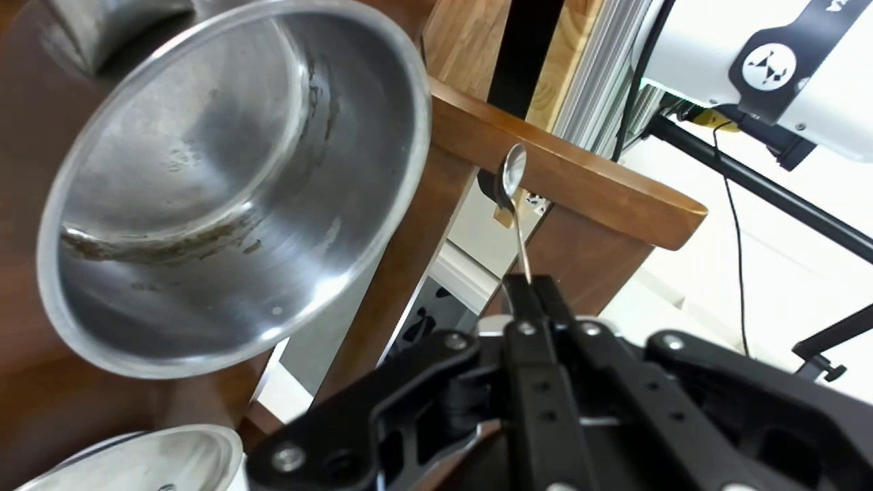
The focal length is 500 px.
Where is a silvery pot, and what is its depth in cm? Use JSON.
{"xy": [354, 211], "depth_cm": 25.4}
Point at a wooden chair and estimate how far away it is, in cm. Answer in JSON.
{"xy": [565, 176], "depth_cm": 32.3}
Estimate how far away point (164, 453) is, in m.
0.296
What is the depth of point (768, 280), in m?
1.884
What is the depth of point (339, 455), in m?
0.086
